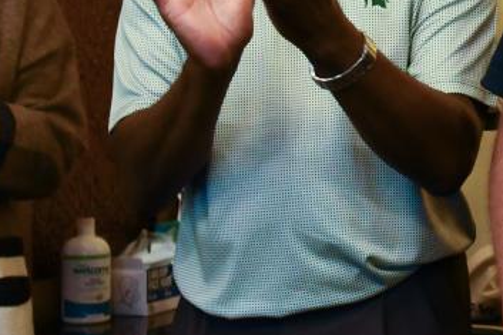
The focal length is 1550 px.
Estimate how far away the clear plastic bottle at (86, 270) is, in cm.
258.4
